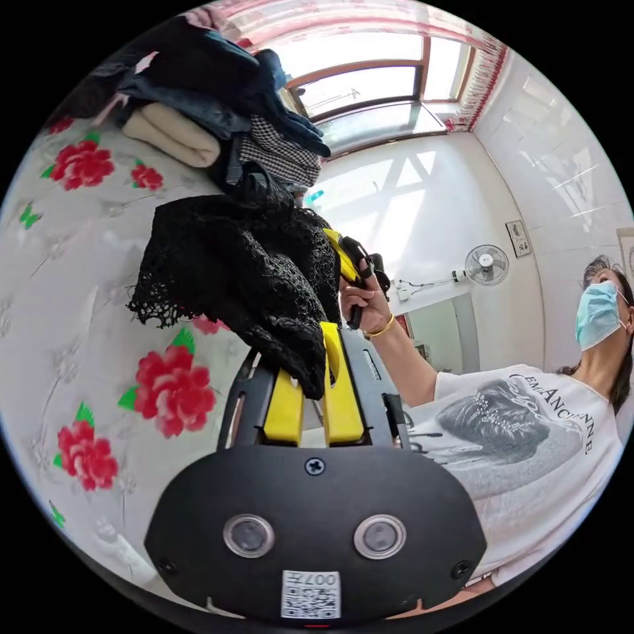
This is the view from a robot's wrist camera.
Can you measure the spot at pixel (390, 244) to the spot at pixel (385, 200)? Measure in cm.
52.9 centimeters
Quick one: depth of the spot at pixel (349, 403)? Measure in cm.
7.3 centimeters
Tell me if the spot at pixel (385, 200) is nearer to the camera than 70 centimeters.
no
